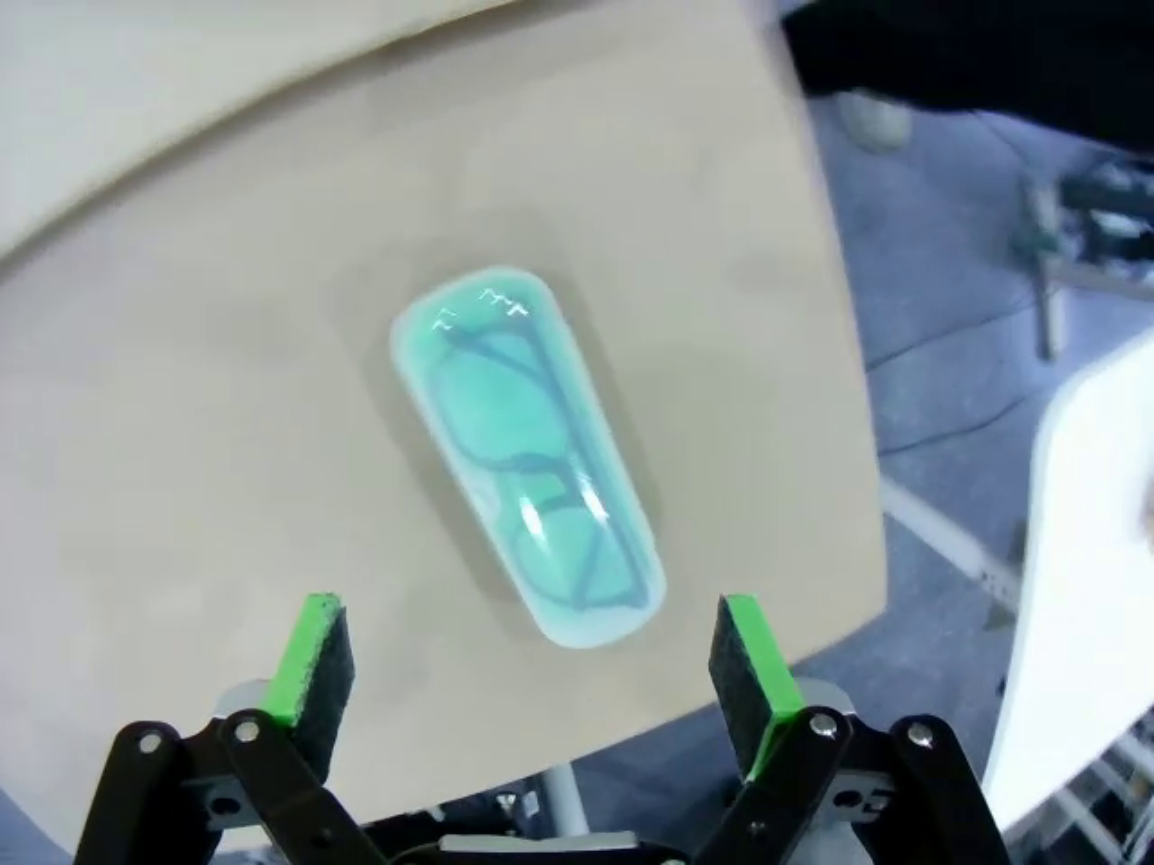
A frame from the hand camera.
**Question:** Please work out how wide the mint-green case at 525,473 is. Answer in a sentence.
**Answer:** I'd say 62 millimetres.

